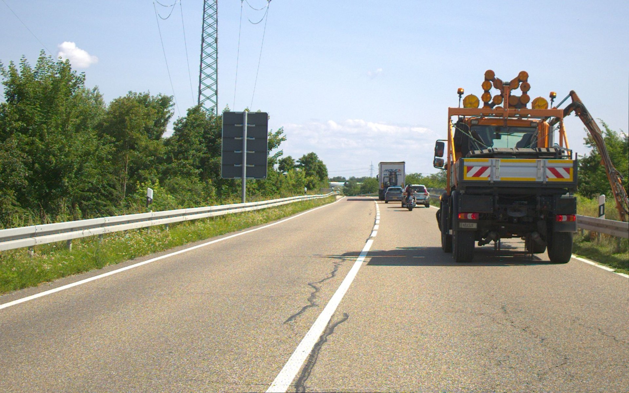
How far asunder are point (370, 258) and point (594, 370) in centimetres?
1341

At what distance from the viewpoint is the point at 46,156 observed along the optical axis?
38.4 meters

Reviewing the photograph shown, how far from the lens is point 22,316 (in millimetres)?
12422

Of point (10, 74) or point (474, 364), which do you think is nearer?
point (474, 364)

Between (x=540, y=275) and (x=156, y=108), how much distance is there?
3850cm

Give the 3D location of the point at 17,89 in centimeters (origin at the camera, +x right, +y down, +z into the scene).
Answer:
(-1067, -371, 4062)

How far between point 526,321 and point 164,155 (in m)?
49.9

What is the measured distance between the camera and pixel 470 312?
525 inches

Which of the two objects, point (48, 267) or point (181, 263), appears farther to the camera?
point (181, 263)

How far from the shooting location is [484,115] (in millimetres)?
22596

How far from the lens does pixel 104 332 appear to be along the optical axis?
444 inches

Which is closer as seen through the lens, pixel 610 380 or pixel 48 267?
pixel 610 380

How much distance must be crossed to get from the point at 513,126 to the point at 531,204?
8.27 ft

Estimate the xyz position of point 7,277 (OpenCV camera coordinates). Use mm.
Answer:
(-4002, 1105, 14729)

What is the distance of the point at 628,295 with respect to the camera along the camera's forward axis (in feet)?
49.8

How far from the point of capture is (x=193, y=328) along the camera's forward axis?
11748mm

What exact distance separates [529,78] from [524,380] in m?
14.8

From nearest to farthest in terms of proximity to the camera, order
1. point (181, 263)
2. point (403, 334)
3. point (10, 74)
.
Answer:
point (403, 334) → point (181, 263) → point (10, 74)

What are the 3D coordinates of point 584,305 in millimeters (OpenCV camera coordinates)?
(3367, 1394, 13906)

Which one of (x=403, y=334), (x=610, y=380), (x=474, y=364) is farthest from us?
(x=403, y=334)

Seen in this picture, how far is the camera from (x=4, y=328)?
11331 mm

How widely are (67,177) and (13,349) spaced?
29052mm

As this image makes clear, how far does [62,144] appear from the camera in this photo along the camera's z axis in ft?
127
